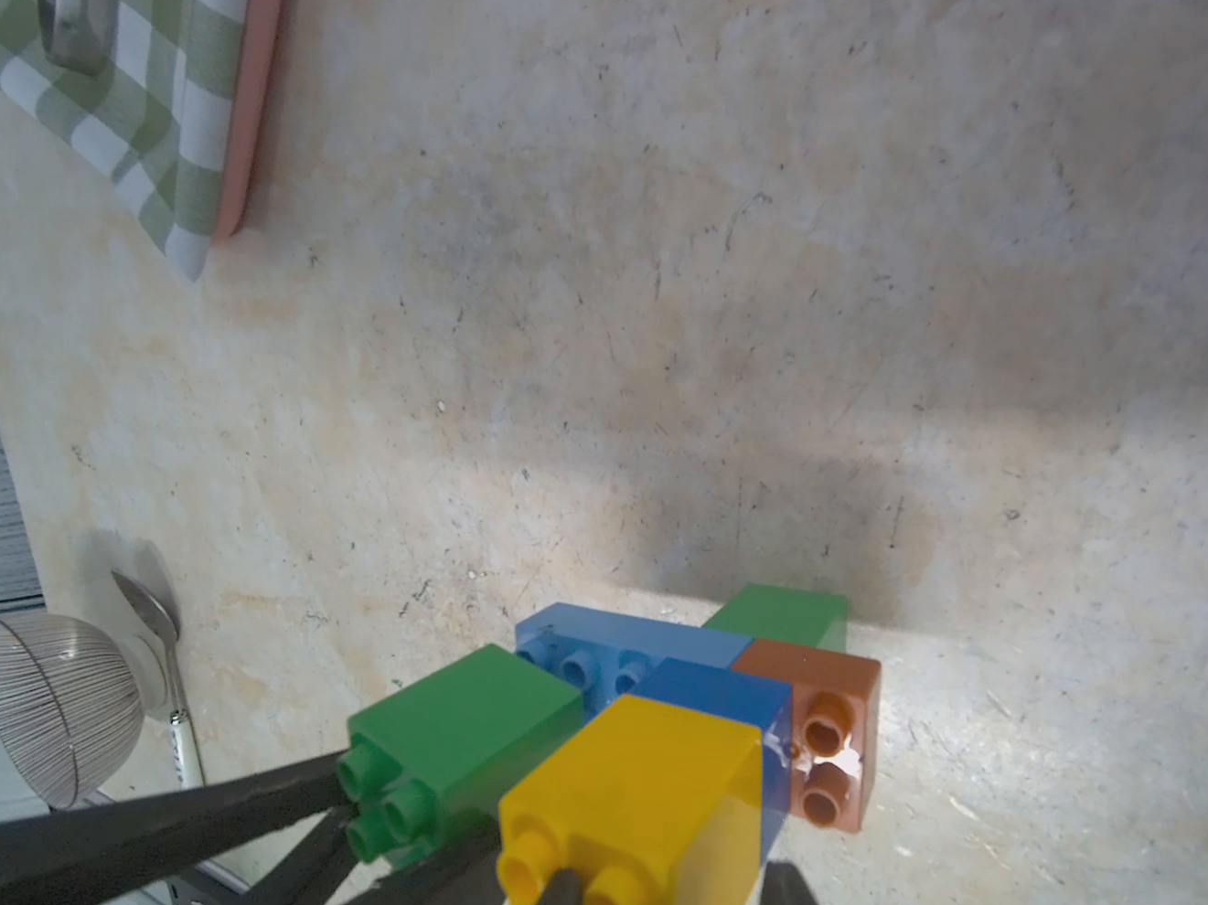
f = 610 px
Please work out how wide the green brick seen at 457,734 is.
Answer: 3.0 cm
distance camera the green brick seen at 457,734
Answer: 11.7 cm
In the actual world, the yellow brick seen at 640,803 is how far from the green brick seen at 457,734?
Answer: 4.4 cm
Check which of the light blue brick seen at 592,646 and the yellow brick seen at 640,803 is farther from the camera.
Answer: the light blue brick
